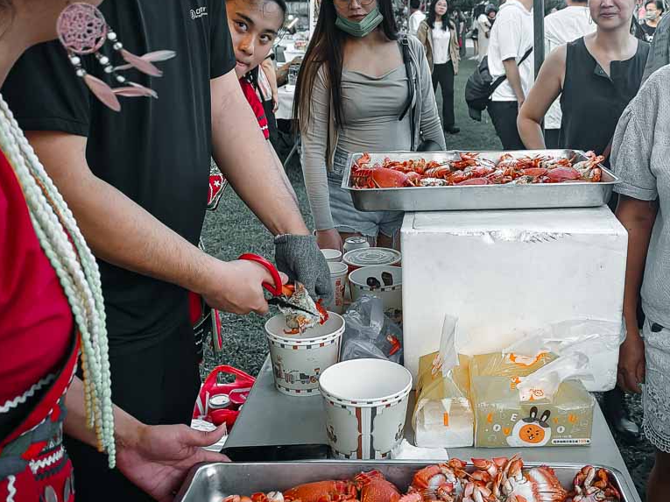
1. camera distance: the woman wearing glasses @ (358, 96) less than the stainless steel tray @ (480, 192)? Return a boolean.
False
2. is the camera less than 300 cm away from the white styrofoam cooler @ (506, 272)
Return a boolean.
True
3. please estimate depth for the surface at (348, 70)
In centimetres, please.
235.3
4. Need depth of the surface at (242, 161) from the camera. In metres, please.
1.416
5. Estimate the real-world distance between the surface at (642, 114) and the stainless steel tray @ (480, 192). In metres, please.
0.397
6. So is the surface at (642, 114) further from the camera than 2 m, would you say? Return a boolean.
False
